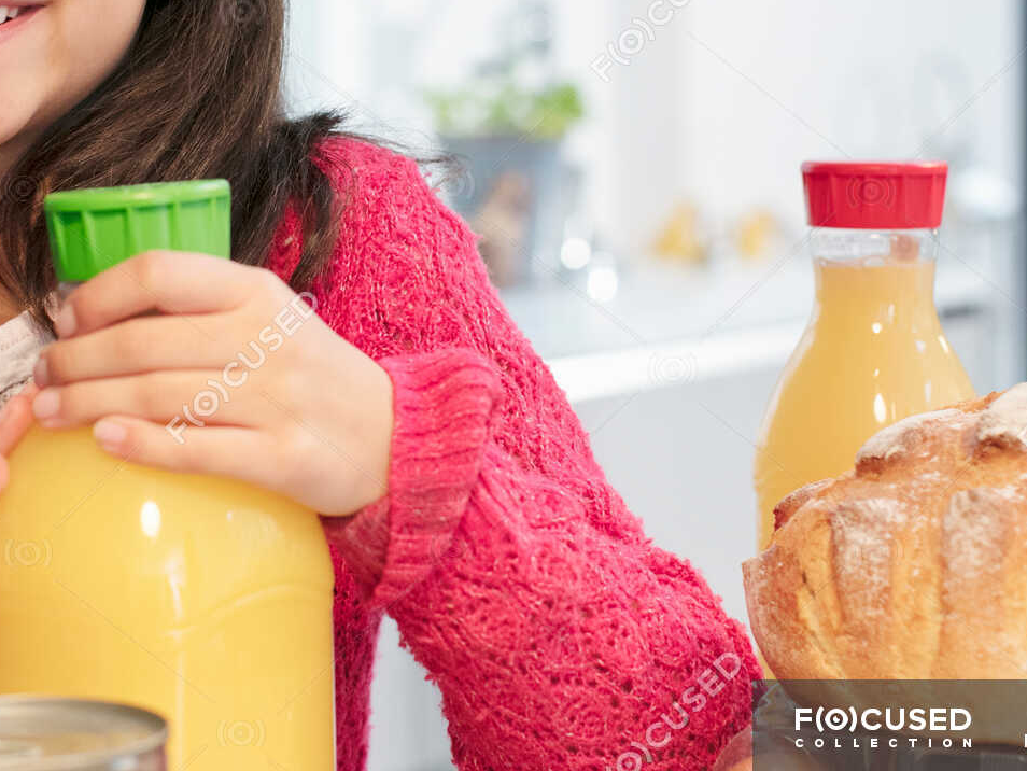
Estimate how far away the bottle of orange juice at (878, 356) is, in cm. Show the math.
Edge pixels: (828, 162), (765, 547)
Actual size ≈ 15.7 cm
Size in pixels = √((828 − 765)² + (547 − 162)²) = 390 px
Focal length ≈ 1680 px
Depth = focal length × actual size ÷ size in pixels = 1680 × 15.7 ÷ 390 = 67.6 cm
